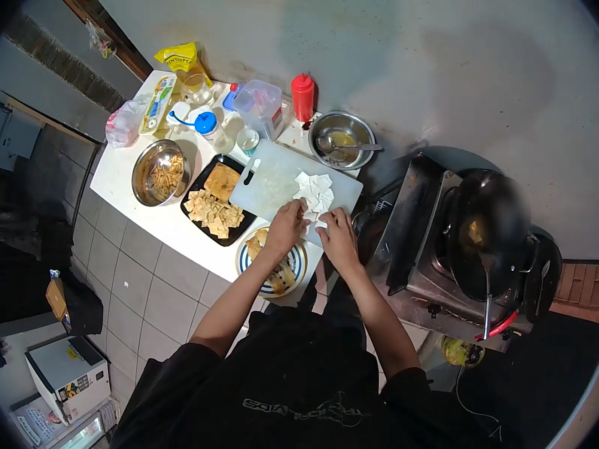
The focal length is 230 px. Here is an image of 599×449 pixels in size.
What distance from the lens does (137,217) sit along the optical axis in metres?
0.670

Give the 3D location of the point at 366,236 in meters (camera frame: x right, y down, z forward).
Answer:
(0.325, 0.056, 1.089)

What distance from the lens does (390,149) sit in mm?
709

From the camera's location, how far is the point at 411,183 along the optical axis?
0.638 m

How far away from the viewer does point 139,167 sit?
0.598 meters

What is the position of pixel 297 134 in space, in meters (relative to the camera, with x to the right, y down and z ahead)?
(-0.006, -0.276, 0.676)

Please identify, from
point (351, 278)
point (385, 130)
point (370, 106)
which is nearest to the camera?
point (351, 278)

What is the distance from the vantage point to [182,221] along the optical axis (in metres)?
0.666

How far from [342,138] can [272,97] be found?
0.249 meters

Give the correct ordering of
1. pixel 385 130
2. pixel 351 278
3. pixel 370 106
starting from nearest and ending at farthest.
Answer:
pixel 351 278 < pixel 370 106 < pixel 385 130

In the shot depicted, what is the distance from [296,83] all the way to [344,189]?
0.983 feet

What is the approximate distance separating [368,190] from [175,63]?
1.056 m

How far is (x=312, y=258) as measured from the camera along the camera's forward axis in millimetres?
652

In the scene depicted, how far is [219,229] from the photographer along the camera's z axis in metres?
0.642

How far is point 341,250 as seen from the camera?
47.6 centimetres

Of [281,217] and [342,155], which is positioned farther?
[342,155]

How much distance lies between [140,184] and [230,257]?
0.397 meters

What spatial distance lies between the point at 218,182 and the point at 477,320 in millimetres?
921

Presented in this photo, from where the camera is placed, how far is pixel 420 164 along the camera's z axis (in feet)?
2.255

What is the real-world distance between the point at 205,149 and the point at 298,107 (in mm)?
331

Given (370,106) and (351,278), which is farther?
(370,106)

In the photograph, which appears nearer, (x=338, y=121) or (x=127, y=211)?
(x=338, y=121)

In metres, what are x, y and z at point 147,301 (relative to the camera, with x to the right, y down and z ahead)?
(-1.094, 0.557, 1.328)
